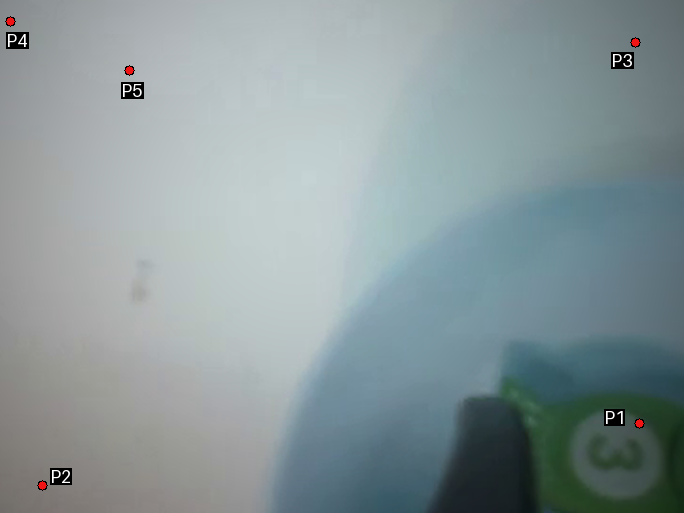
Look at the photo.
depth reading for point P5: 25.8 cm
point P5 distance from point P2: 9.2 cm
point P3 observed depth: 25.2 cm
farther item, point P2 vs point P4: Point P4
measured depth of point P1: 21.1 cm
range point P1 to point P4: 16.4 cm
